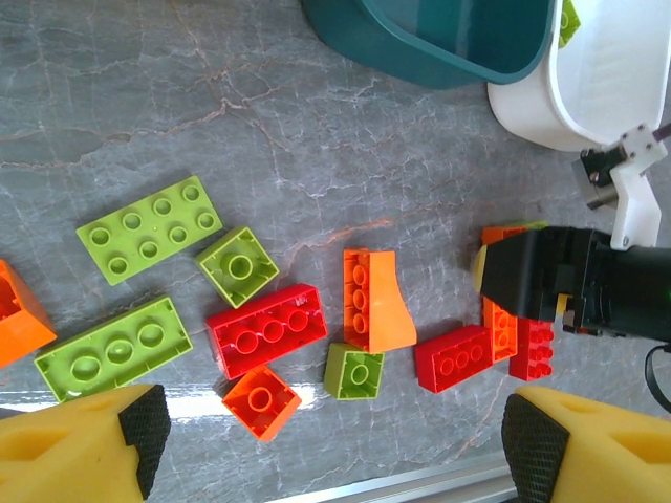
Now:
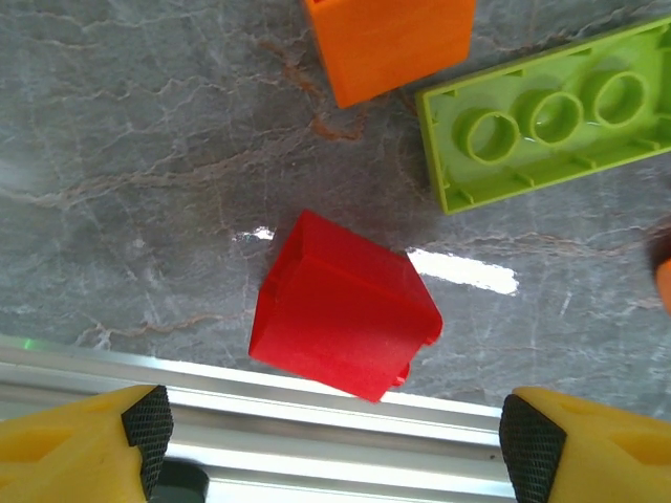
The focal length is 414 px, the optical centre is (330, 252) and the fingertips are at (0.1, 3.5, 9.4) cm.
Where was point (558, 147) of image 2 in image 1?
[124, 365]
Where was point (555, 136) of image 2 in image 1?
[122, 359]
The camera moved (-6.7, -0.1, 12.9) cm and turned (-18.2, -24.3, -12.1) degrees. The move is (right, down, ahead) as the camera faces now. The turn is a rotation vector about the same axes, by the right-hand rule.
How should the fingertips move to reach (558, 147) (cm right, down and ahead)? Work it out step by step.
Same point in image 1: (124, 365)
Lens distortion: small
Corrected for the turn = (124, 365) rotated by (18.2, 24.3, 12.1) degrees = (313, 203)
Shift in x = 313 - 558 = -245 px
Pixels from centre = 313 - 330 = -17 px
Depth = (focal length · move right - pixels from centre · move ahead) / shift = (414 · (-6.7) - (-17) · 12.9) / (-245) = (-2773.8 - (-219.3)) / (-245) = -2554.5 / (-245) = 10.4 cm
Right of the camera = (x - centre x) · depth / focal length = (558 - 330) · 10.4 / 414 = 5.7 cm
Down from the camera = (y - centre y) · depth / focal length = (147 - 252) · 10.4 / 414 = -2.6 cm
From the fingertips = (right, down, depth) - fingertips = (5.7, -2.6, 10.4) - (0.1, 3.5, 9.4) = (5.6, -6.1, 1.0) cm
Between the fingers? no
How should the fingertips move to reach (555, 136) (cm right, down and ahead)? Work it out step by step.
Same point in image 1: (122, 359)
Lens distortion: small
Corrected for the turn = (122, 359) rotated by (18.2, 24.3, 12.1) degrees = (312, 197)
Shift in x = 312 - 555 = -243 px
Pixels from centre = 312 - 330 = -18 px
Depth = (focal length · move right - pixels from centre · move ahead) / shift = (414 · (-6.7) - (-18) · 12.9) / (-243) = (-2773.8 - (-232.2)) / (-243) = -2541.6 / (-243) = 10.5 cm
Right of the camera = (x - centre x) · depth / focal length = (555 - 330) · 10.5 / 414 = 5.7 cm
Down from the camera = (y - centre y) · depth / focal length = (136 - 252) · 10.5 / 414 = -2.9 cm
From the fingertips = (right, down, depth) - fingertips = (5.7, -2.9, 10.5) - (0.1, 3.5, 9.4) = (5.6, -6.4, 1.1) cm
Between the fingers? no
